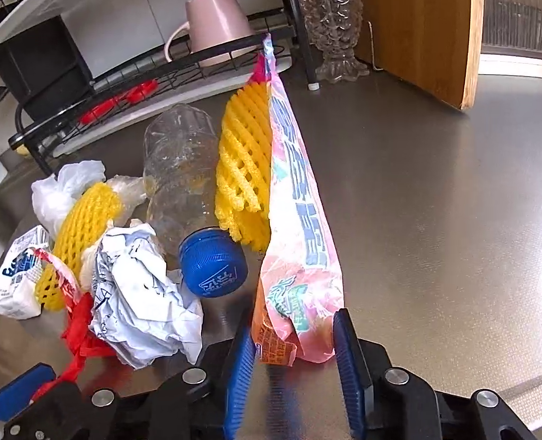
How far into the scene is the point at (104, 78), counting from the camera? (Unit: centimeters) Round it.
50 centimeters
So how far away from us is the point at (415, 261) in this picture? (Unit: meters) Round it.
0.14 meters
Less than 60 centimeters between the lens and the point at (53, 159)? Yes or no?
yes
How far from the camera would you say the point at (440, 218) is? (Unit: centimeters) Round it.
16 centimeters
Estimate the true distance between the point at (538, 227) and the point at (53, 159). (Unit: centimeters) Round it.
56 centimeters
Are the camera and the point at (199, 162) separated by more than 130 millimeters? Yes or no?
yes
